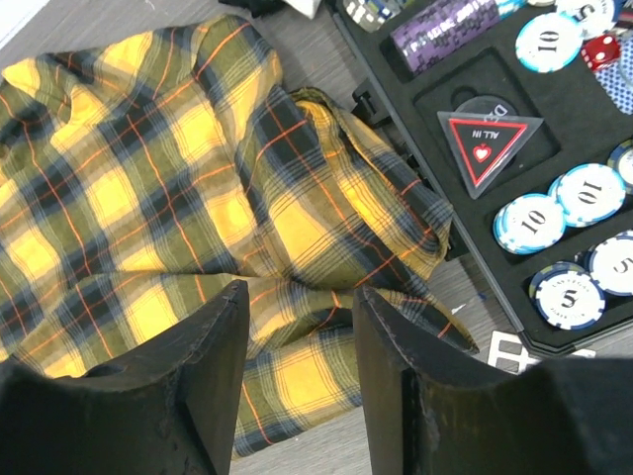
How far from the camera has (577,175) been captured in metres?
0.29

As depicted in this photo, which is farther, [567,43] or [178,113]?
[178,113]

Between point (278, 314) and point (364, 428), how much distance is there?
5.23 inches

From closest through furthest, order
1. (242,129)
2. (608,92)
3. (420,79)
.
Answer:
1. (608,92)
2. (420,79)
3. (242,129)

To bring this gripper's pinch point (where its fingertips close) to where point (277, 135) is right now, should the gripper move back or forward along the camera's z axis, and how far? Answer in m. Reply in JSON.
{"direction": "forward", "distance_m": 0.183}

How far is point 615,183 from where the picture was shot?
0.29m

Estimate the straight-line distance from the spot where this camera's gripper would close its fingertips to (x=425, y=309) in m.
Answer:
0.19

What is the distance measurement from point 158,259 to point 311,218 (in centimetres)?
19.8

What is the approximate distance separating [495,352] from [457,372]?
1.005 ft

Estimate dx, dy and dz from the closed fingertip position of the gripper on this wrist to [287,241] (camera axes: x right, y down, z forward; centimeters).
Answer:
(-1.9, -1.6, 21.3)

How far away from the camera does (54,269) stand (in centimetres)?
50.3

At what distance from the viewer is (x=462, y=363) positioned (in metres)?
0.08

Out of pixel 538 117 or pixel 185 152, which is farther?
pixel 185 152

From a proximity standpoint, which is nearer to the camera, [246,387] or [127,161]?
[246,387]

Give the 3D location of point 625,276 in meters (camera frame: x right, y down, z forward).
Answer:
(0.203, 0.026, 0.282)

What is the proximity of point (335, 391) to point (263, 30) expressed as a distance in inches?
13.70

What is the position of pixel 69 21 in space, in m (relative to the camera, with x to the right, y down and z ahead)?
(-0.301, -0.264, 0.514)

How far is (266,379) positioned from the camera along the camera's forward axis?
38.0 cm

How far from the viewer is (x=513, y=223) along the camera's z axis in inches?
12.02

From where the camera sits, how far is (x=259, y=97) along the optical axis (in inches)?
13.99

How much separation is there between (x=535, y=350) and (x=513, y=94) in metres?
0.18

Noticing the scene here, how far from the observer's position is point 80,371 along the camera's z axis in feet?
1.49

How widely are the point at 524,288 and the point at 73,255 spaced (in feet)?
1.55

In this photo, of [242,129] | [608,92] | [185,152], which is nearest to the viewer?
[608,92]

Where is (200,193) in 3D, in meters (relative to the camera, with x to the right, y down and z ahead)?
(-0.119, -0.045, 0.435)

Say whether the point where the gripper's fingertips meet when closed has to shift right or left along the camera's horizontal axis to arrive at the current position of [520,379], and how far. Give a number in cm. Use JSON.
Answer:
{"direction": "right", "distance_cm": 2.5}

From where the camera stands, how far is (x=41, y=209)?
501 mm
